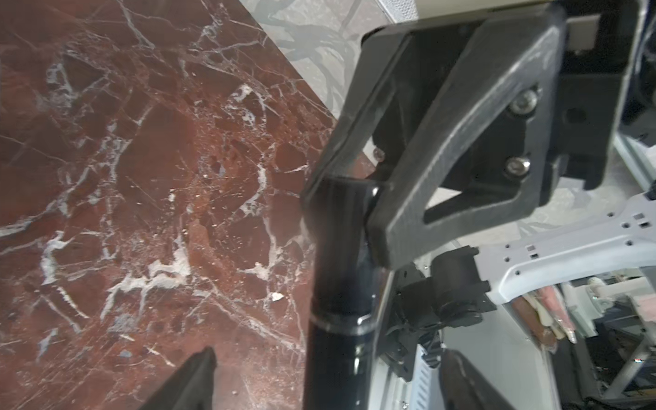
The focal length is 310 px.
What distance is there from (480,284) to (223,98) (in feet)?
1.421

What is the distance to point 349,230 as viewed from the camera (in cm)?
8.2

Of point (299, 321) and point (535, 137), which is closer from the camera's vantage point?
point (535, 137)

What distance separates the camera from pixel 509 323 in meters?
0.791

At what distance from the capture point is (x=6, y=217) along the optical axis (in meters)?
0.242

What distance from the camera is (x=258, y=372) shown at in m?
0.324

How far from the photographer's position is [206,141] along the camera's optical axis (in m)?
0.405

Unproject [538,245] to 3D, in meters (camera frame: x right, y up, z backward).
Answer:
(0.258, -0.046, -0.387)

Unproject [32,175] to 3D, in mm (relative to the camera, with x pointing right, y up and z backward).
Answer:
(-254, 24, -264)

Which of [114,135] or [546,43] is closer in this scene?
[546,43]

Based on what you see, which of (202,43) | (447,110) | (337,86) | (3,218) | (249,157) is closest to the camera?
(447,110)

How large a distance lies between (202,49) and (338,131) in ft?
1.545

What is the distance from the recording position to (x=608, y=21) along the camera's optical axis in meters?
0.094

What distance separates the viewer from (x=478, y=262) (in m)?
0.419

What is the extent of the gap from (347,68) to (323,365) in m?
0.676

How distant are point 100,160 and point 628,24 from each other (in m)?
0.383

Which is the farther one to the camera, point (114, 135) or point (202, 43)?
point (202, 43)

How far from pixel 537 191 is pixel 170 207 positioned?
330mm

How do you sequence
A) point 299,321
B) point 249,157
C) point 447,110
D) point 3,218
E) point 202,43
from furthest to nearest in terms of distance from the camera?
point 202,43, point 249,157, point 299,321, point 3,218, point 447,110

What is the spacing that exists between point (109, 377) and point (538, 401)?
2.741ft

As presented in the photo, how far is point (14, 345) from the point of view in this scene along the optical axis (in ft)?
0.714

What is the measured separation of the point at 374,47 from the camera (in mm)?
122

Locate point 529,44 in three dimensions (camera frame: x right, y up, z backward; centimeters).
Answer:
(5.7, 4.3, -8.7)
